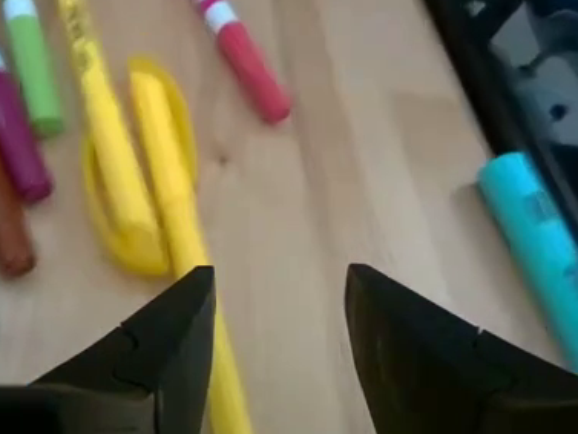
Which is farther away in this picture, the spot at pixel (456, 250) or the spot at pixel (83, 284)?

The spot at pixel (456, 250).

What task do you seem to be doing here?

Picking up or sorting markers

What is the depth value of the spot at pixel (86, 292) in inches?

About 5.3 inches.

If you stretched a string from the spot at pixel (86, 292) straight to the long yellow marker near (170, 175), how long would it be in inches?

About 1.7 inches.

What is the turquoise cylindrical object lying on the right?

A marker

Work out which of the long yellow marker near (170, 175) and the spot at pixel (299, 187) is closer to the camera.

The long yellow marker near (170, 175).

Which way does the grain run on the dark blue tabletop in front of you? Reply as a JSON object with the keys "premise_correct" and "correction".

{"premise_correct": false, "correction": "The tabletop is not dark blue; it is a light wood colour."}

